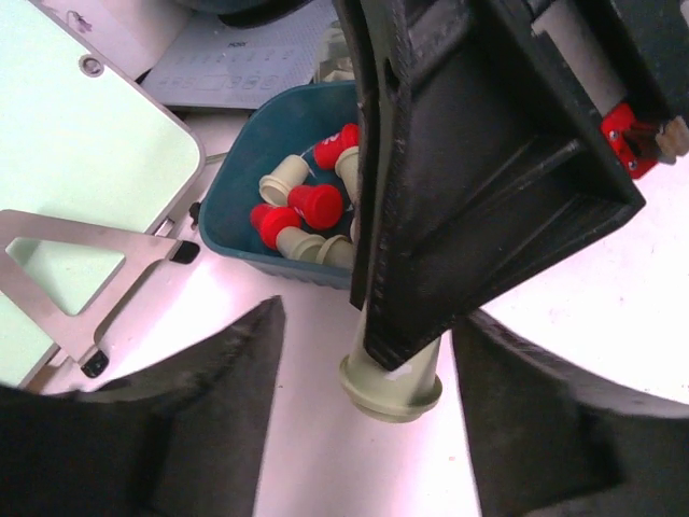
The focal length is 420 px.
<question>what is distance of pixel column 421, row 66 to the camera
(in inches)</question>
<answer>Roughly 3.7 in.</answer>
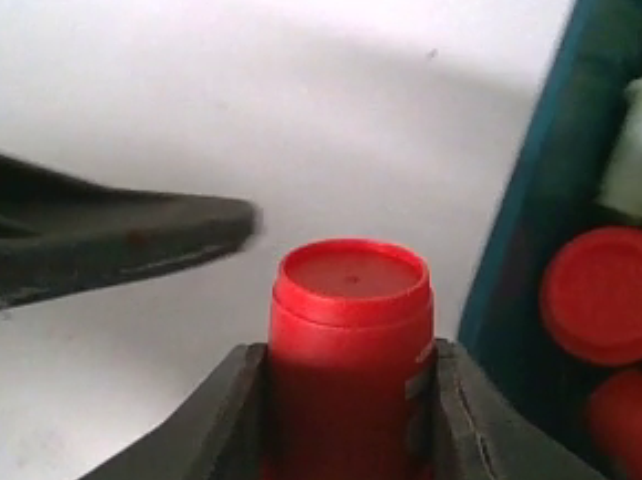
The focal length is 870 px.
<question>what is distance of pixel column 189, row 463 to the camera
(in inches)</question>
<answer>Roughly 3.7 in.</answer>
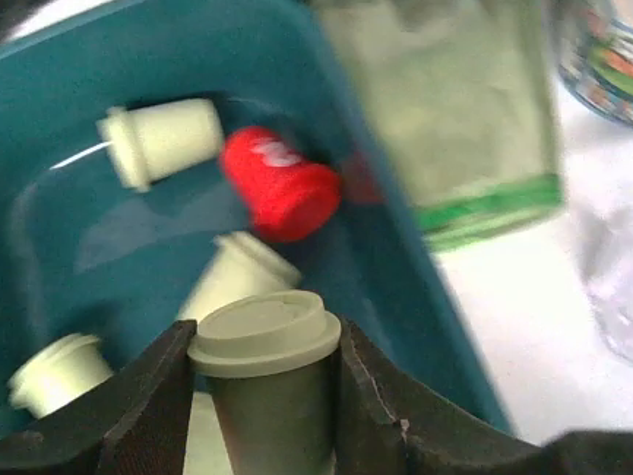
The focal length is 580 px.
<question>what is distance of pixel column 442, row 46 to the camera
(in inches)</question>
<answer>Roughly 7.5 in.</answer>
